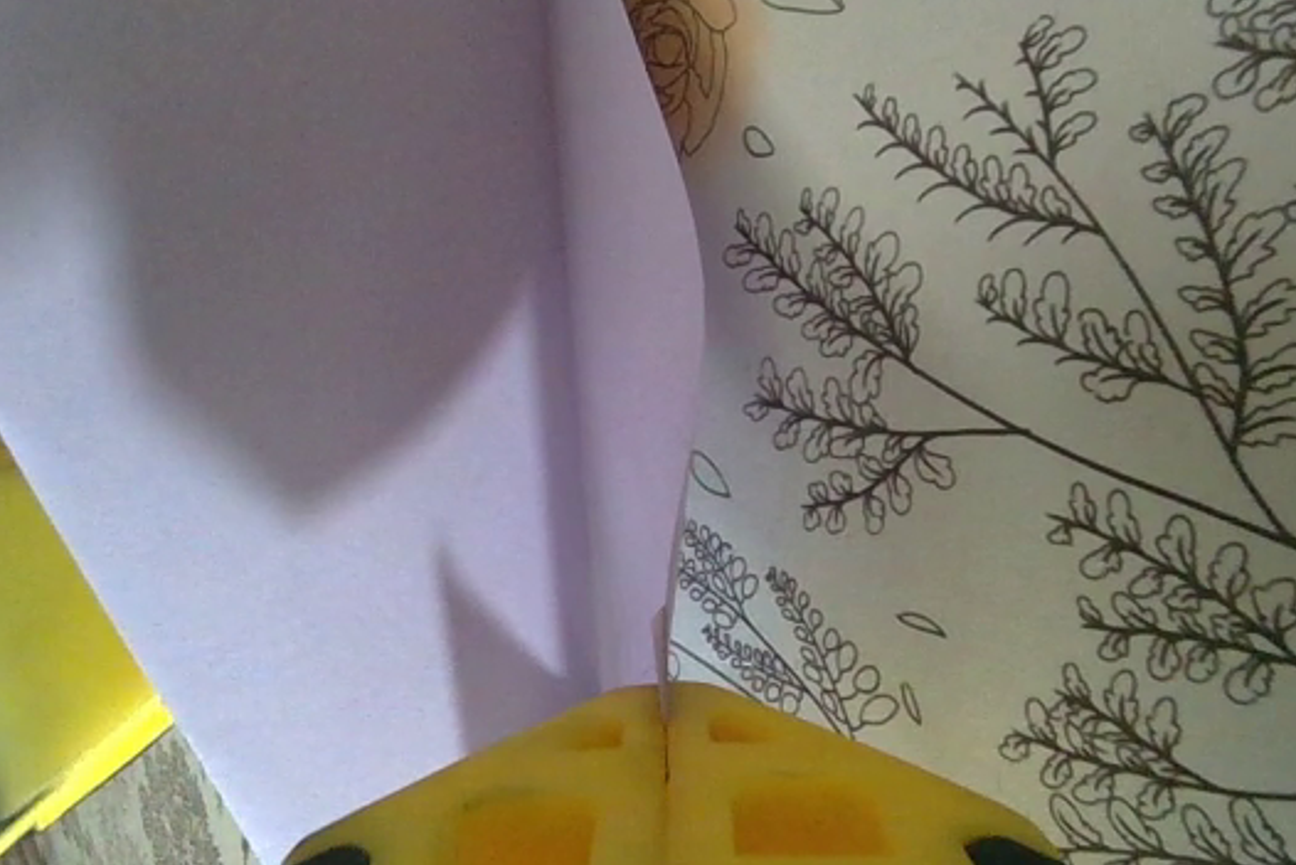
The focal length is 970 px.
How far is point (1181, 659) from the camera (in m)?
0.073
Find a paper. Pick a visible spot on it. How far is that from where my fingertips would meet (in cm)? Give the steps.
Where the fingertips would meet: pixel (664, 733), depth ~ 9.3 cm
Paper: pixel (205, 176), depth ~ 9.2 cm
Forward = object depth - fingertip depth = 9.2 - 9.3 = -0.1 cm
Right of the fingertips ~ -4.4 cm
Down from the fingertips ~ -5.4 cm
Straight-line distance = sqrt(forward**2 + right**2 + down**2) = sqrt((-0.1)**2 + (-4.4)**2 + (-5.4)**2) = 7.0 cm
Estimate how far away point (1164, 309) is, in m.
0.073
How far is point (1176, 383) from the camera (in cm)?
7.3
